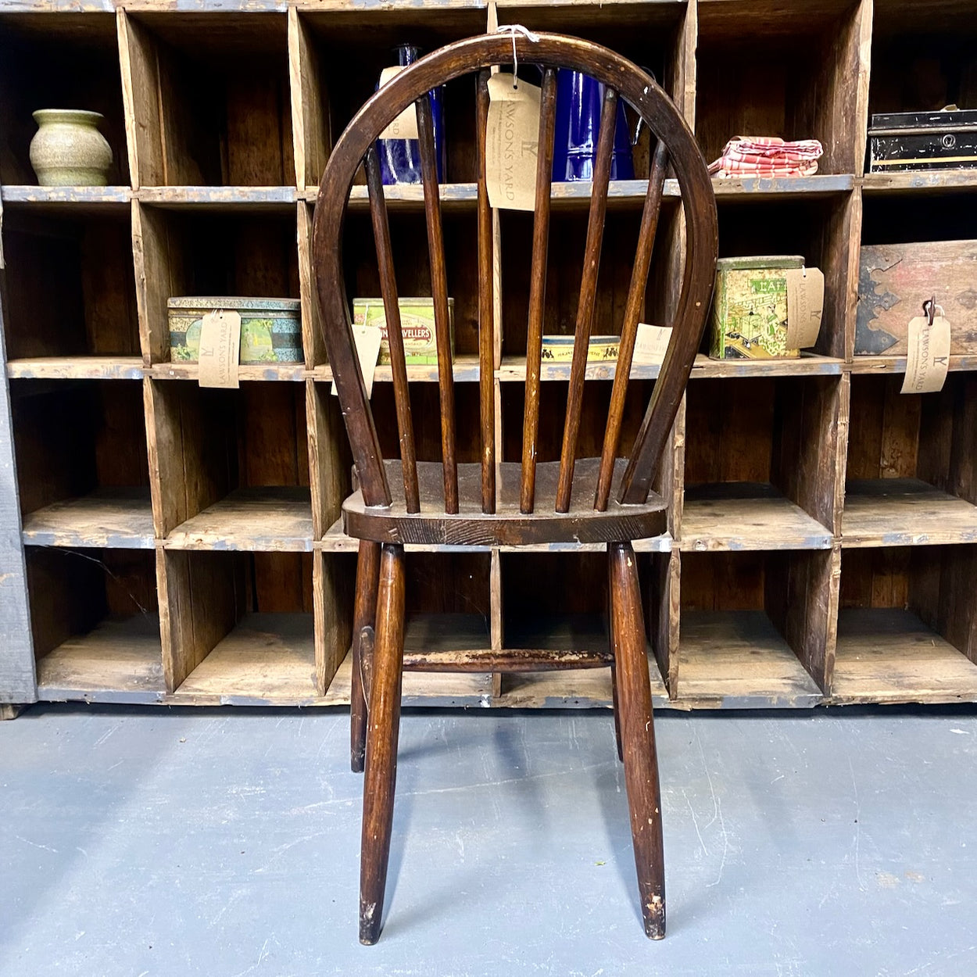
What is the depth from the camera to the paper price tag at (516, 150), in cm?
100.7
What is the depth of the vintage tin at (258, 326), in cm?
175.5
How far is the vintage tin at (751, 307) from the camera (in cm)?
170.3
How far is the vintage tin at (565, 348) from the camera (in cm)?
172.2
